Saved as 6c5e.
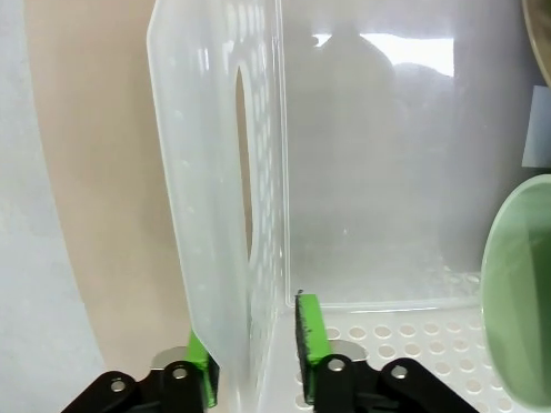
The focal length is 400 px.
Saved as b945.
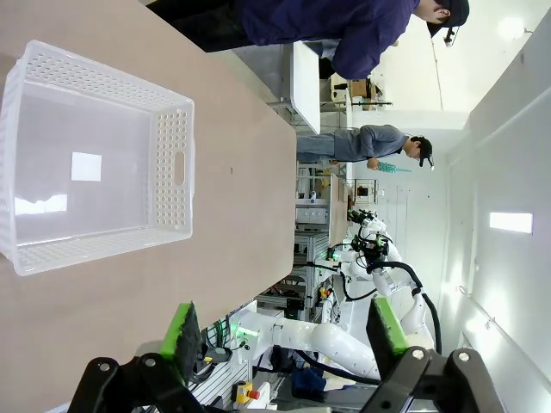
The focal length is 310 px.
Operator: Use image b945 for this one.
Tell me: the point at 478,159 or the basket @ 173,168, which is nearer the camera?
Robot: the basket @ 173,168
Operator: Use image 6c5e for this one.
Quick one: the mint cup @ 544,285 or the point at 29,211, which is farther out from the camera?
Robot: the point at 29,211
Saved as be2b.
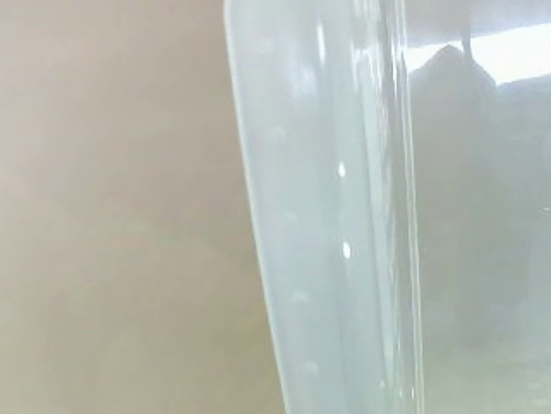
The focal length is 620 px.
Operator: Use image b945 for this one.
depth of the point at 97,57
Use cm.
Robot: 34.0 centimetres
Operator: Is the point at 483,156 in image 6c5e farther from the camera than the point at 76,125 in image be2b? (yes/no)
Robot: no
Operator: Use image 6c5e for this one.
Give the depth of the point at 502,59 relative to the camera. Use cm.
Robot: 13.1 centimetres
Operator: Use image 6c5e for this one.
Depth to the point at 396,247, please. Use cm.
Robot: 17.1 centimetres
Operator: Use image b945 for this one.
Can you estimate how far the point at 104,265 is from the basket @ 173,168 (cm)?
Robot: 17.8 centimetres
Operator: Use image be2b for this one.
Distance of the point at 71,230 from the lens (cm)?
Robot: 19.8 centimetres
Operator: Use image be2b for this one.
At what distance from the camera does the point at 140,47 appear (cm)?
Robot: 17.1 centimetres
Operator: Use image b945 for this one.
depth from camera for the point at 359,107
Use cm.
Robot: 432.5 centimetres
